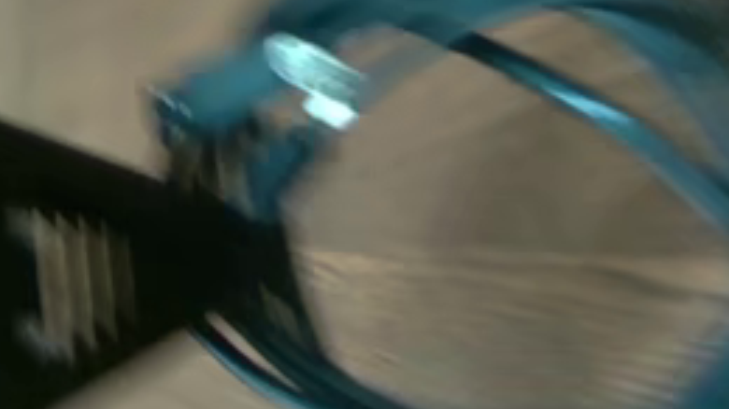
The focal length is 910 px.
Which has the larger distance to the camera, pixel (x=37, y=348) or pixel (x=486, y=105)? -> Pixel (x=486, y=105)
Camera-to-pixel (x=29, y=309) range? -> 6.8 inches
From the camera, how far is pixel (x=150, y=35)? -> 28.2 inches
